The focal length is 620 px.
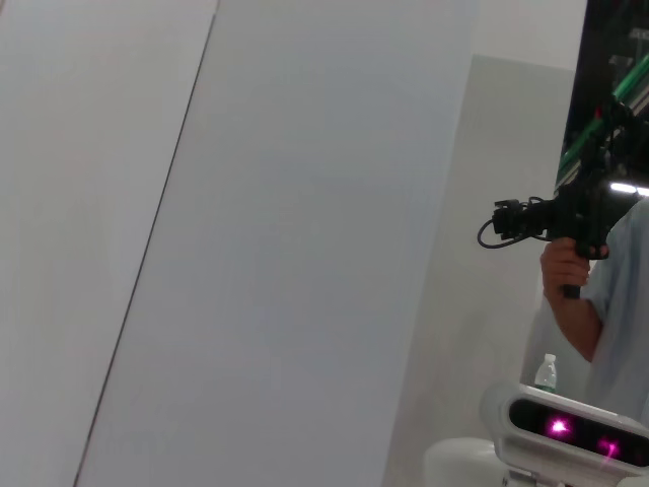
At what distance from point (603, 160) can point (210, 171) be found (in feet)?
2.759

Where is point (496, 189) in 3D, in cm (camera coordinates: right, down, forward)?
(55.7, -17.9, 193.2)

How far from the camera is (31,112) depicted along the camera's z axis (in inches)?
22.72

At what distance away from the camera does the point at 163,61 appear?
33.08 inches

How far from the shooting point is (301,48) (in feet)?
3.177

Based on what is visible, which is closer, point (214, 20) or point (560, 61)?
point (214, 20)

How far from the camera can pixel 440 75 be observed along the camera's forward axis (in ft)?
3.115

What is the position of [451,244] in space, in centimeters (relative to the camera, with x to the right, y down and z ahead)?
(41.6, -0.8, 191.5)

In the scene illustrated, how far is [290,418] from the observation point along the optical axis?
84.7 cm

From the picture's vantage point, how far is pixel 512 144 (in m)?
1.954

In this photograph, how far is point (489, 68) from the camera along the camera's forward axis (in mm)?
2013

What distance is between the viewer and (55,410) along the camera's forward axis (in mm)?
729

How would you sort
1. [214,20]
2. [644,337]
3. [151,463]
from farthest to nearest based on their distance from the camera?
[644,337] > [214,20] > [151,463]

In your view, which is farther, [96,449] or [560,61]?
[560,61]

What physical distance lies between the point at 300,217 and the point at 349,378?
242 mm

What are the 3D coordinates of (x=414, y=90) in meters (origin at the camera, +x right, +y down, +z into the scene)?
(0.148, -0.238, 0.946)

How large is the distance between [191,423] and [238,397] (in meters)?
0.072

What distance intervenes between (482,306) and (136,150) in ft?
4.365

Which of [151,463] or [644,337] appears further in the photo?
[644,337]

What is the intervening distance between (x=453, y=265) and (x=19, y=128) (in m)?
1.514

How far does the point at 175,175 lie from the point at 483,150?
128.3 centimetres

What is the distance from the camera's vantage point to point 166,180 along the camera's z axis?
3.041 ft

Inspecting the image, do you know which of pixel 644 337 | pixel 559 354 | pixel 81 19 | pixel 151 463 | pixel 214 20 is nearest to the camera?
pixel 81 19
